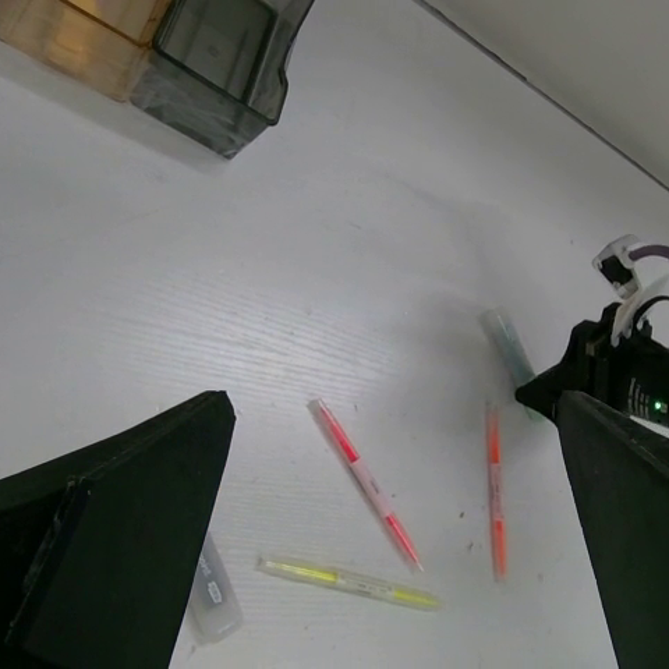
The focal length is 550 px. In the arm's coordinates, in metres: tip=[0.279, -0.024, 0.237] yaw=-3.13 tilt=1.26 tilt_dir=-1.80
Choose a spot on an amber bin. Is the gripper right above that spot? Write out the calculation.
Amber bin: pixel (96, 41)
Where the gripper would land: (180, 459)
Offset right in the image ≈ -0.083 m
Offset up in the image ≈ 0.227 m
Image right, in the arm's axes = (cos(yaw), sin(yaw)) = (cos(-3.13), sin(-3.13)) = (-1.000, -0.012)
Image up, in the arm's axes = (-sin(yaw), cos(yaw)) = (0.012, -1.000)
Move = offset right × image right + offset up × image up = -0.083 × (-1.000, -0.012) + 0.227 × (0.012, -1.000) = (0.086, -0.226) m
Goal = tip + move = (0.279, -0.024) + (0.086, -0.226) = (0.365, -0.250) m
Length of the move = √(0.086² + (-0.226)²) = 0.242 m
Lined up (within 0.02 m)? 0.242 ≥ 0.02, so no
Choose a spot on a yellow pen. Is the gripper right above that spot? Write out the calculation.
Yellow pen: pixel (325, 577)
Where the gripper would land: (180, 459)
Offset right in the image ≈ 0.102 m
Offset up in the image ≈ -0.073 m
Image right, in the arm's axes = (cos(yaw), sin(yaw)) = (cos(-3.13), sin(-3.13)) = (-1.000, -0.012)
Image up, in the arm's axes = (-sin(yaw), cos(yaw)) = (0.012, -1.000)
Move = offset right × image right + offset up × image up = 0.102 × (-1.000, -0.012) + (-0.073) × (0.012, -1.000) = (-0.103, 0.072) m
Goal = tip + move = (0.279, -0.024) + (-0.103, 0.072) = (0.176, 0.048) m
Length of the move = √((-0.103)² + 0.072²) = 0.126 m
Lined up (within 0.02 m)? 0.126 ≥ 0.02, so no
